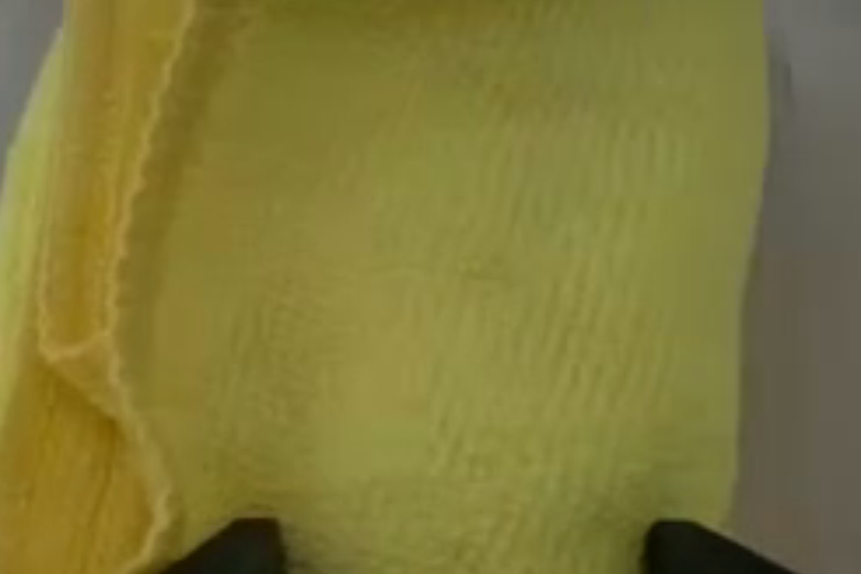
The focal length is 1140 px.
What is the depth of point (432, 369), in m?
0.11
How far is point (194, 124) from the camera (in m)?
0.11
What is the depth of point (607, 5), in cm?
12.0
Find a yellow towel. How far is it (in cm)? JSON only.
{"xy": [407, 274], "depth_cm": 11.2}
